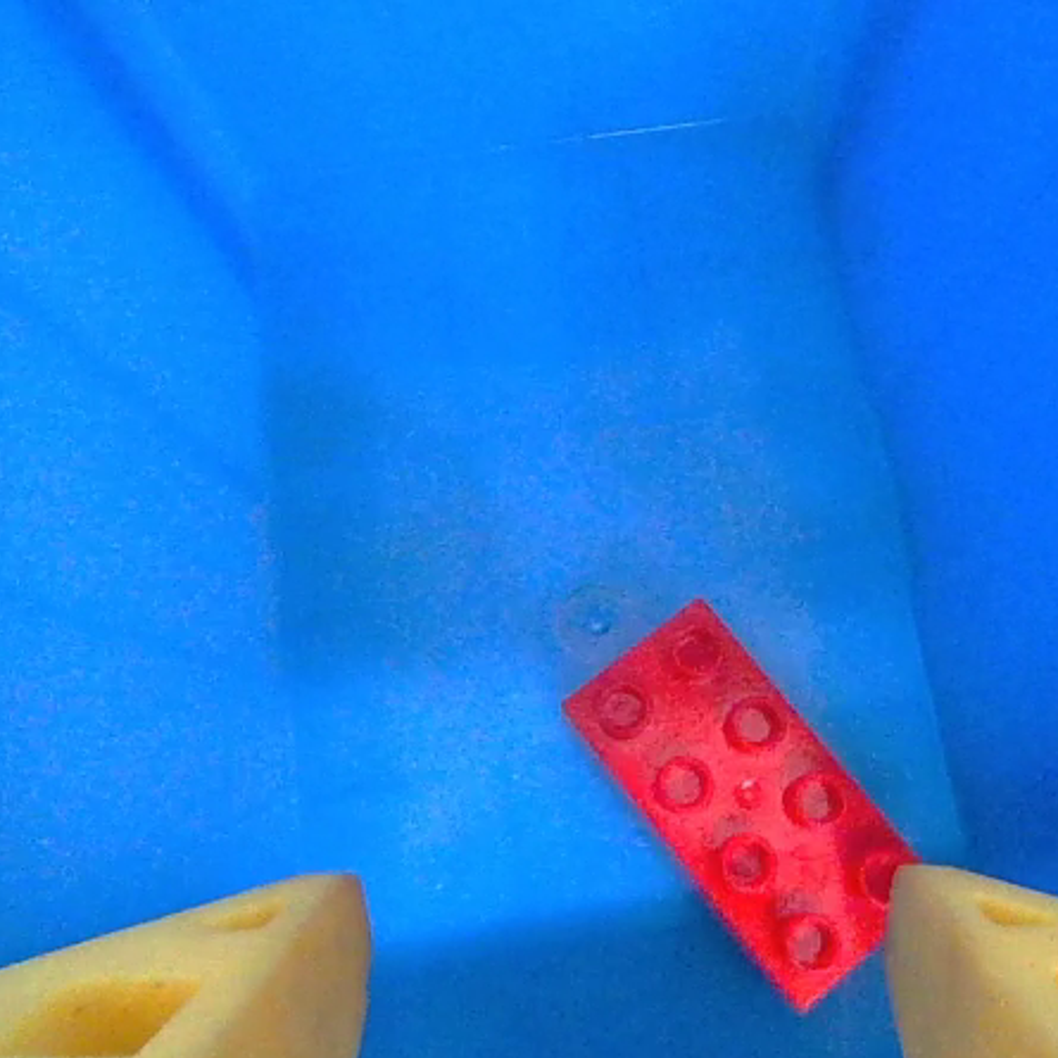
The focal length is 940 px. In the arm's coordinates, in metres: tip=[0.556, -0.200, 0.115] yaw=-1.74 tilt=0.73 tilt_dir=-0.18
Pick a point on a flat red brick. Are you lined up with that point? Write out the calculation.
Flat red brick: pixel (742, 797)
Where the gripper would land if lowered straight down: (618, 886)
Gap right in the image ≈ 0.021 m
Gap up in the image ≈ 0.016 m
Image right, in the arm's axes = (cos(yaw), sin(yaw)) = (cos(-1.74), sin(-1.74)) = (-0.168, -0.986)
Image up, in the arm's axes = (-sin(yaw), cos(yaw)) = (0.986, -0.168)
Move = gap right × image right + gap up × image up = 0.021 × (-0.168, -0.986) + 0.016 × (0.986, -0.168) = (0.012, -0.023) m
Goal = tip + move = (0.556, -0.200) + (0.012, -0.023) = (0.568, -0.223) m
Distance to move = √(0.012² + (-0.023)²) = 0.026 m
Lined up (within 0.02 m)? 0.026 ≥ 0.02, so no
